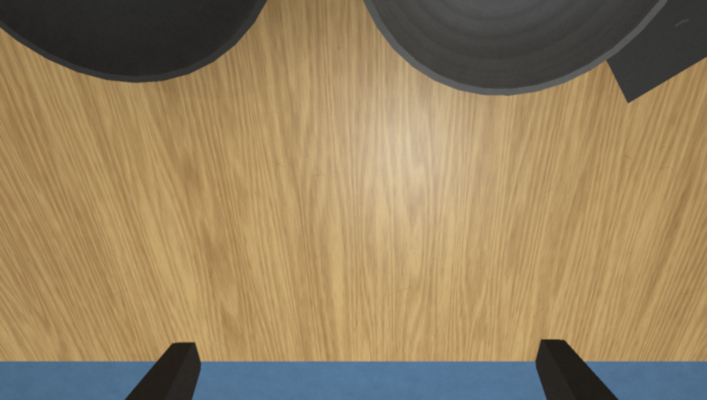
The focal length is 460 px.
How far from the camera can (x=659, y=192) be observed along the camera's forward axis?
267mm

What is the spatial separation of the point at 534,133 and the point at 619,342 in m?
0.181

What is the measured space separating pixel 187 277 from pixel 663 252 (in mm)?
308

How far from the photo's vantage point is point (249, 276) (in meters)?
0.309

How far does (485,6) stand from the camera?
0.709 feet

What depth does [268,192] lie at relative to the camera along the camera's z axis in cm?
27.6

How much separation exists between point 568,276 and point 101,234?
0.304 meters

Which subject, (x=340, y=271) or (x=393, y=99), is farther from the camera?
(x=340, y=271)

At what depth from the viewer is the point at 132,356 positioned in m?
0.353

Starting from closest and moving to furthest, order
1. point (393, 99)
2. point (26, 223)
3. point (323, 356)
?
point (393, 99)
point (26, 223)
point (323, 356)

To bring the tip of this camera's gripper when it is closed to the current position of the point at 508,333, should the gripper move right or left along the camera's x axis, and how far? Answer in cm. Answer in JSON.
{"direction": "right", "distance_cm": 10.7}

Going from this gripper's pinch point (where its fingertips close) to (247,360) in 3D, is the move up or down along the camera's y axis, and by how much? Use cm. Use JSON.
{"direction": "down", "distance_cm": 7.7}

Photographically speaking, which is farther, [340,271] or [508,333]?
[508,333]

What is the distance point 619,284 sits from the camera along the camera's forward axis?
302 mm

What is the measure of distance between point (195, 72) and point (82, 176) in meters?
0.101

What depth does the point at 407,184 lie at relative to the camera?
10.64 inches

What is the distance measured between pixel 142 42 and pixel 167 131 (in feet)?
0.183

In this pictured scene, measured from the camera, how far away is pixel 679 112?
0.797ft

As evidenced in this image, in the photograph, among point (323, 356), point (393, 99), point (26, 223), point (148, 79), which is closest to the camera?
point (148, 79)

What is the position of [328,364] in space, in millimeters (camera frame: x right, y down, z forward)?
(-93, 605, 1689)

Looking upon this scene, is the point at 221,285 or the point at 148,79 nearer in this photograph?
the point at 148,79

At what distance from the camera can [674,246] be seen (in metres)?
0.285

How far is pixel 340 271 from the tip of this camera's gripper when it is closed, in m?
0.169

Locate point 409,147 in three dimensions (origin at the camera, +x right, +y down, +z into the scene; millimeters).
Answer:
(32, -30, 258)

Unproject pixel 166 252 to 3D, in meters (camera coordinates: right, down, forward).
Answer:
(-0.123, 0.035, 0.302)

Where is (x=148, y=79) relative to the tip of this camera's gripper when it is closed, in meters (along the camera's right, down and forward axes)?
(-0.095, -0.098, 0.069)

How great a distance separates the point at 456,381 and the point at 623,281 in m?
1.554
